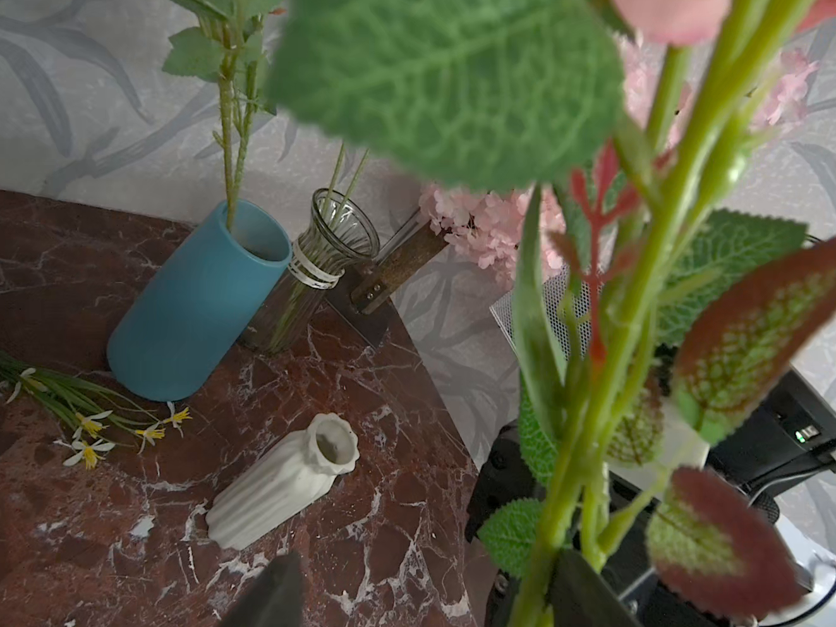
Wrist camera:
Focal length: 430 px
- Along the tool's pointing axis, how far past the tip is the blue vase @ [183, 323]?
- 28.8 cm
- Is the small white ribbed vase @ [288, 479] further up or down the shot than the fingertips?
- up
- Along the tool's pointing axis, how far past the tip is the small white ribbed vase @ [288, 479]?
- 20.4 cm
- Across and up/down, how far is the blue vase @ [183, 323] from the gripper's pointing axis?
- 22.2 cm to the left, then 8.0 cm down
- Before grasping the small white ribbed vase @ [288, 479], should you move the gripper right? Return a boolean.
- false
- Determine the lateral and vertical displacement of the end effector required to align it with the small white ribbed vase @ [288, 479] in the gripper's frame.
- 11.6 cm to the left, then 17.5 cm down
